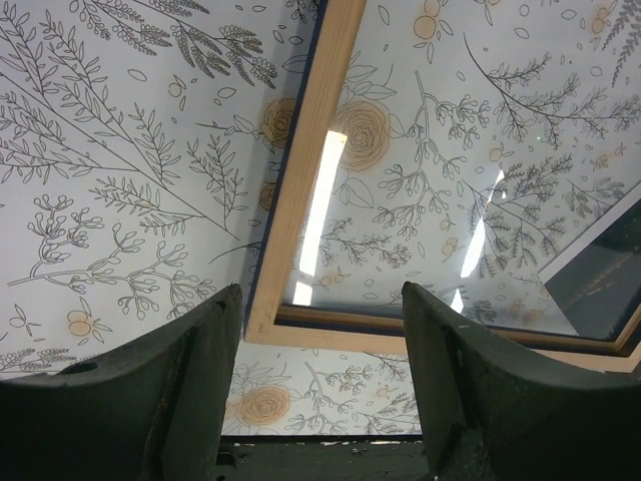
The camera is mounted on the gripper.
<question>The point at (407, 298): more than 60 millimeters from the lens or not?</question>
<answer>Yes</answer>
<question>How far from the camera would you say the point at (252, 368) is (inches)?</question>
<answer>Roughly 10.6 inches</answer>
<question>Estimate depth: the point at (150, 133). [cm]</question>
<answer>Roughly 18.8 centimeters</answer>
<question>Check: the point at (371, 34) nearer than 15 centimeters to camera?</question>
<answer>No</answer>
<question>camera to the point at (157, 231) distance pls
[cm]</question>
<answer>Roughly 21.0 centimeters</answer>
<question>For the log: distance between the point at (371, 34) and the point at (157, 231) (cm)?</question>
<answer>Roughly 15.1 centimeters</answer>
